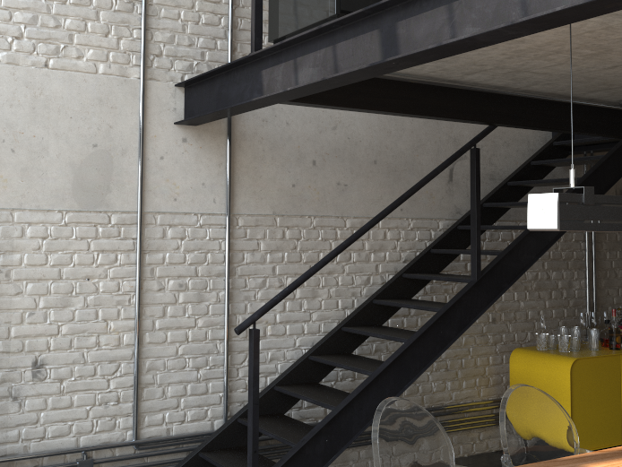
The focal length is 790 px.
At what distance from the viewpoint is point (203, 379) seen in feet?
15.8

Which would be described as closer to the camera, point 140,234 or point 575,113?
point 140,234

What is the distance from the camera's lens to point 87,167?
4.42 meters

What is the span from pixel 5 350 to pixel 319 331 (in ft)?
6.53

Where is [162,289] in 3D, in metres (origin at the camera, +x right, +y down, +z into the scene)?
(-0.88, 0.33, 4.68)

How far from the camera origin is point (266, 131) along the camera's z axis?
16.6 ft

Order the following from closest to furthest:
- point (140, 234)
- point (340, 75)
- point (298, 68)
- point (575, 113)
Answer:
1. point (340, 75)
2. point (298, 68)
3. point (140, 234)
4. point (575, 113)

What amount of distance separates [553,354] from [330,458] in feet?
7.46

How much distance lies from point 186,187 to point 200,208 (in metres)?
0.15

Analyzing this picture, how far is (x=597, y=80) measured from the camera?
4.45 metres

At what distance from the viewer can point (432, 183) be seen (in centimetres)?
579

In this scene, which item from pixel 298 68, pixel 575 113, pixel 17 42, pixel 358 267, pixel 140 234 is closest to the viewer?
pixel 298 68

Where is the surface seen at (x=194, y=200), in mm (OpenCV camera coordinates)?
(-709, -201, 4779)

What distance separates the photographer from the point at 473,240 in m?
4.76

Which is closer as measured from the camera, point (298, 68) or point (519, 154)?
point (298, 68)

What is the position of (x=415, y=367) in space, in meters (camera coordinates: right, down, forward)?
(0.58, 0.75, 4.52)

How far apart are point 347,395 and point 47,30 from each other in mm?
2654

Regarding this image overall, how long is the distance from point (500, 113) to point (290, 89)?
168 centimetres

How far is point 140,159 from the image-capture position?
4.57 m

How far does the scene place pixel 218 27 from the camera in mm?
4865

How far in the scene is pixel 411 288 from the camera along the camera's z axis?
5399 mm

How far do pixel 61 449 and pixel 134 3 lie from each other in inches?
101

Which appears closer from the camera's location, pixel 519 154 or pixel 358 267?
pixel 358 267
